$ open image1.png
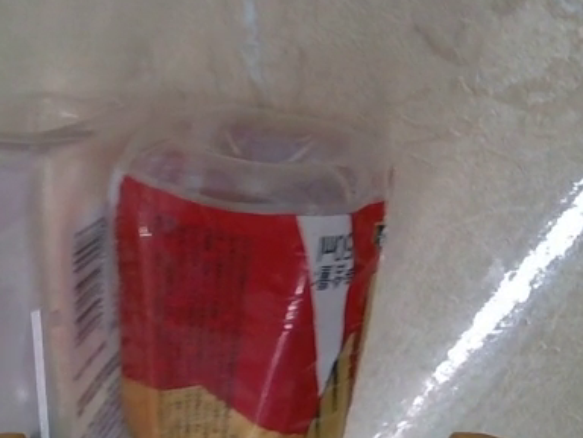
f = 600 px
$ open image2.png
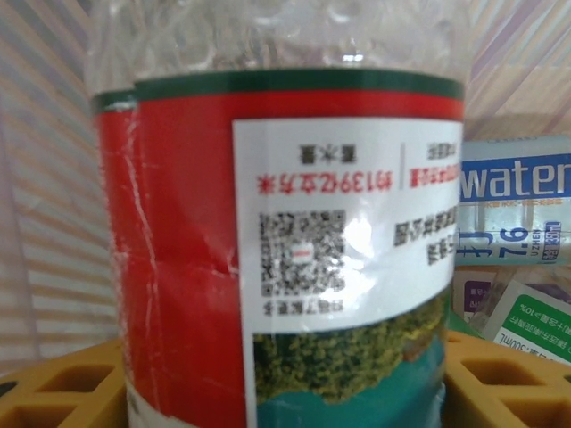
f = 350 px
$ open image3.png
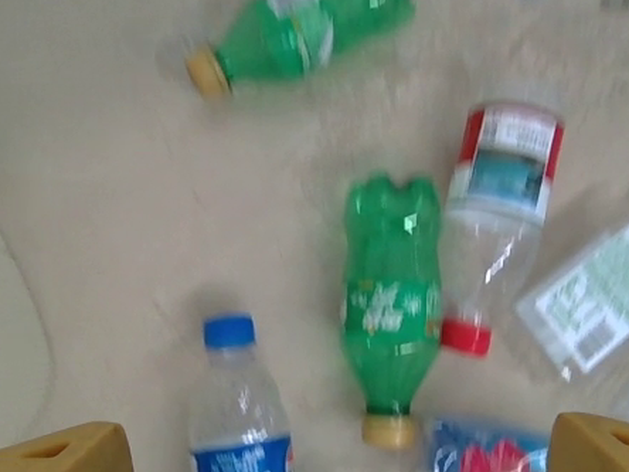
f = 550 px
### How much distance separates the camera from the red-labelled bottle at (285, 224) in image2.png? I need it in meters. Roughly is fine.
0.05 metres

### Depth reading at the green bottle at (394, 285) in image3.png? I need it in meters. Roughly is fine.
0.31 metres

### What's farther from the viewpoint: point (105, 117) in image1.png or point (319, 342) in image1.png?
point (105, 117) in image1.png

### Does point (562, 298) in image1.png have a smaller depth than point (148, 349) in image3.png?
yes

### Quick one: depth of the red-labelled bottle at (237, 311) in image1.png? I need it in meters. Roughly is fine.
0.11 metres

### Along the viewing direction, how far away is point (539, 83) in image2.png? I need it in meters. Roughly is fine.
0.14 metres

